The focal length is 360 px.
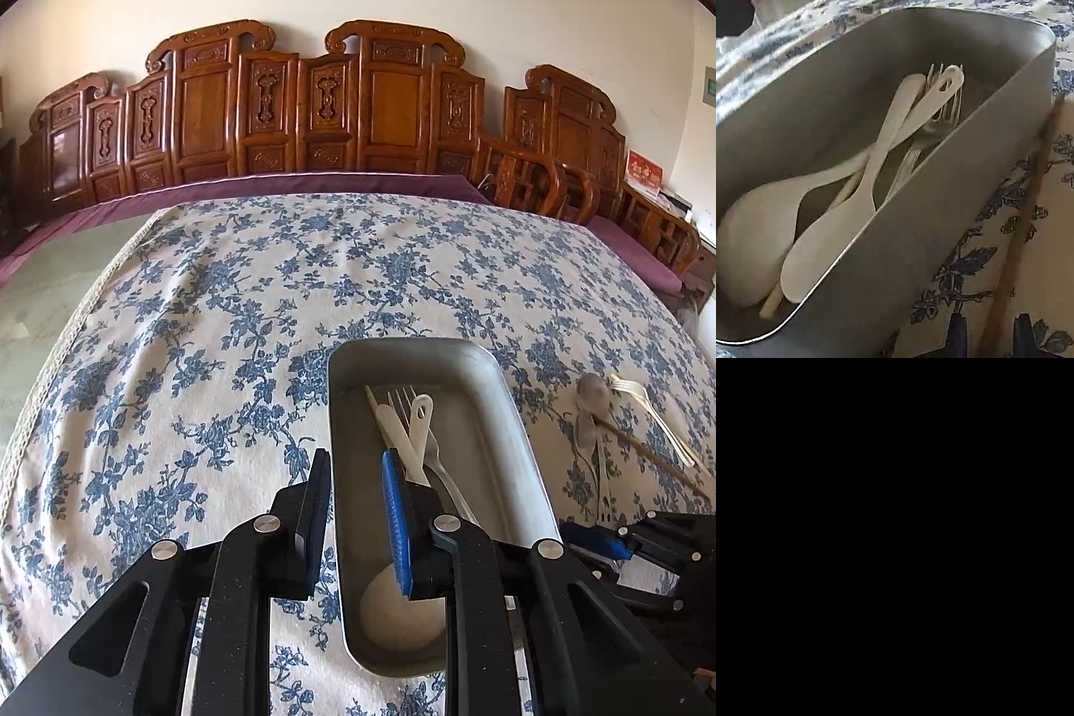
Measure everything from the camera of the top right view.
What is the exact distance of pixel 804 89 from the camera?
0.676ft

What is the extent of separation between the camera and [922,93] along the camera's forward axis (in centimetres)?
20.7

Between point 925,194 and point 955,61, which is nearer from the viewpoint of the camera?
point 925,194

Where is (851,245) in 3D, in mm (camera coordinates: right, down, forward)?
(-12, 17, 93)

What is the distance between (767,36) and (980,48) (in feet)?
1.184

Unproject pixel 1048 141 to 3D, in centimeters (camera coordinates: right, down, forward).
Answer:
(8.3, -2.2, 18.5)

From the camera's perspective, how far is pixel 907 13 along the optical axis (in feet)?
0.755

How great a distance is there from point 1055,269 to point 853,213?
0.293 ft

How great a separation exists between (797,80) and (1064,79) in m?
0.176

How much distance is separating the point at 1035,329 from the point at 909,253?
0.054 m

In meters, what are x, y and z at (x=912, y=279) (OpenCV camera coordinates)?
(0.006, 0.036, 0.126)

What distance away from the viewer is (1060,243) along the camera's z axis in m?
0.139

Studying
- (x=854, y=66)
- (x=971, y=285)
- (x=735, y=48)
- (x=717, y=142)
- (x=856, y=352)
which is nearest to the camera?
(x=856, y=352)

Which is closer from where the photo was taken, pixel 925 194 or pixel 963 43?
pixel 925 194

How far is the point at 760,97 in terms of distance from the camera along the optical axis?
0.185 m

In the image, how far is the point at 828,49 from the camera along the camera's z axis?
0.208 meters

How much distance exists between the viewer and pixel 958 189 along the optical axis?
132 mm

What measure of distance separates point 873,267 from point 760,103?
0.415ft

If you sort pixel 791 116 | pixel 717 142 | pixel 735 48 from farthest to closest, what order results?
pixel 735 48
pixel 791 116
pixel 717 142

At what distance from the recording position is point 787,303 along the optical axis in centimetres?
14.5

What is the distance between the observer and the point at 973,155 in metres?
0.132

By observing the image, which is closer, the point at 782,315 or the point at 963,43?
the point at 782,315

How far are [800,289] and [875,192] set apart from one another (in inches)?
2.51
